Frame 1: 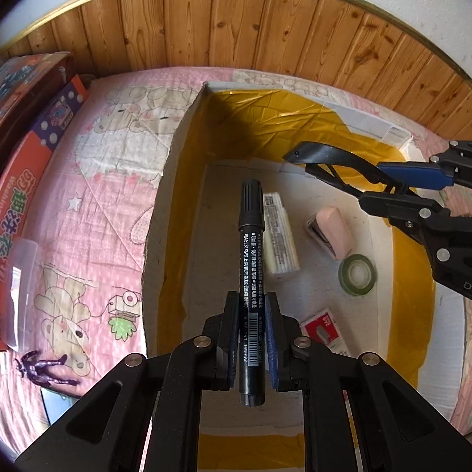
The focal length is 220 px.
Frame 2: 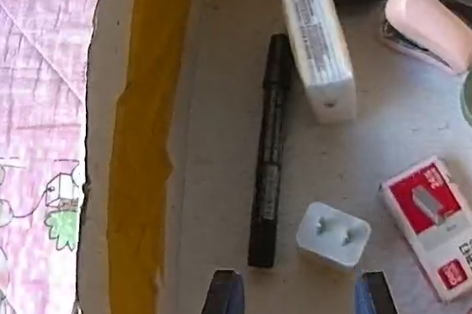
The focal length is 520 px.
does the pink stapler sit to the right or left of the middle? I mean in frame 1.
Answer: right
